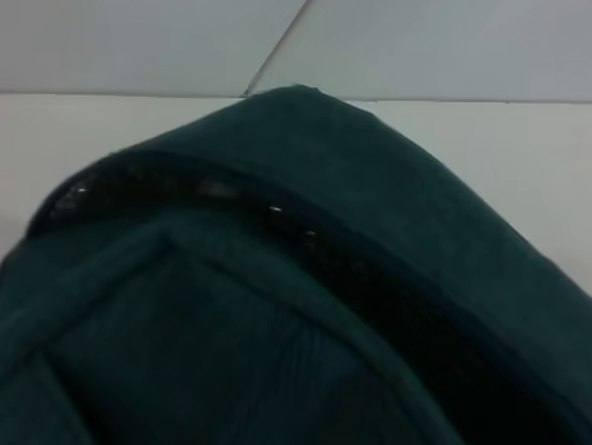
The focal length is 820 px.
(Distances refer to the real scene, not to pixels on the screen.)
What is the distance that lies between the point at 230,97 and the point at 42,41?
12.5 cm

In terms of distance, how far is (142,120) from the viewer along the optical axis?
417 millimetres

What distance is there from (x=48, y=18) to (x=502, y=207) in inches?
12.46

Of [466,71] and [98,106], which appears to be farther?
[466,71]

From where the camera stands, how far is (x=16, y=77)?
1.227 feet

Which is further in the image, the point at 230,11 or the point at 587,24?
the point at 587,24

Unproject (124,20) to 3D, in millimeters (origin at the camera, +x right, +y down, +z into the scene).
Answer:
(-78, -91, 366)

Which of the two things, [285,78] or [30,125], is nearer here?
[30,125]

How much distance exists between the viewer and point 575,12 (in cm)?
52.2

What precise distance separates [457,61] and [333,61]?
98mm

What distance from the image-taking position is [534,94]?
0.612 metres

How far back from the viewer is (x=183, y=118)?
43.2 centimetres

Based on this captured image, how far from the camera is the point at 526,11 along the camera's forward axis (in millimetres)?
497

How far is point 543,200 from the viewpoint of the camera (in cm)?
56.7

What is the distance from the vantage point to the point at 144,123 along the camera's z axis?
0.416 metres

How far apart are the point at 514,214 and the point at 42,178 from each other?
312 millimetres

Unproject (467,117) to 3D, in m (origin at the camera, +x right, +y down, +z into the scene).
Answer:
(0.119, -0.073, 0.575)

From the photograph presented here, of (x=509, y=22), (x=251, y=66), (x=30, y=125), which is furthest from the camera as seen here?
(x=509, y=22)

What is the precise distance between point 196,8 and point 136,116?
0.227 ft

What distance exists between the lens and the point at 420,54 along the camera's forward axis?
0.495 metres

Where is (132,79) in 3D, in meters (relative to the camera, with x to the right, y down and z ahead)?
(-0.082, -0.072, 0.408)

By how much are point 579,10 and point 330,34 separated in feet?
0.589

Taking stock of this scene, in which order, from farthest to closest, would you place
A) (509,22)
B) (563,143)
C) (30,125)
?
(563,143), (509,22), (30,125)
